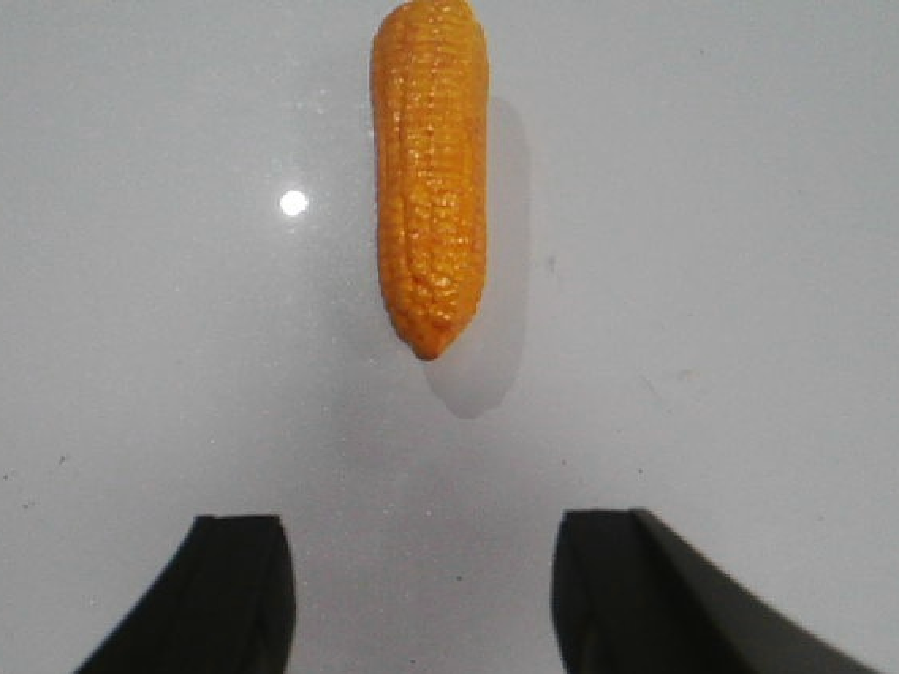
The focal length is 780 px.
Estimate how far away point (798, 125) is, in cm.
29.1
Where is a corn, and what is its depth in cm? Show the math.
Location: (431, 67)
Opposite edges: (377, 180), (485, 180)
Span in the image = 485 - 377 = 108 px
Physical span ~ 3.7 cm
Depth = focal length * physical span / span in the image = 780 * 3.7 / 108 = 26.7 cm
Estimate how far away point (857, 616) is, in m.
0.240
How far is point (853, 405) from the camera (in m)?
0.259
